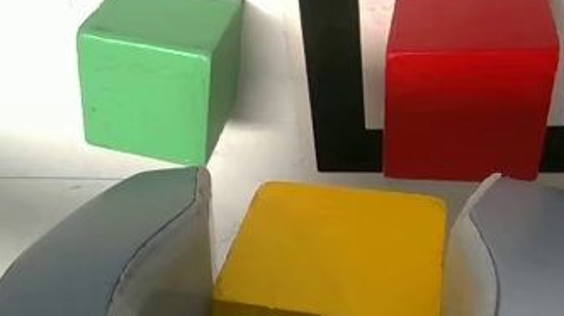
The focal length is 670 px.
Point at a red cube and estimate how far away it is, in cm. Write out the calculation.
Location: (471, 51)
Endpoints: (386, 83), (552, 83)
Apparent size = 552 - 386 = 166 px
Actual size ≈ 3.9 cm
Depth = focal length * actual size / apparent size = 670 * 3.9 / 166 = 15.7 cm
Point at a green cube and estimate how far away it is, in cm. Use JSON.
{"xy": [157, 48], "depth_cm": 18.3}
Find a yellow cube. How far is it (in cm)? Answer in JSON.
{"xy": [327, 294], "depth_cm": 10.8}
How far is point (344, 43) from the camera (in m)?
0.210
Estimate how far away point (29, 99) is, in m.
0.259
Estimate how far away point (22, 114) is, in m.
0.265
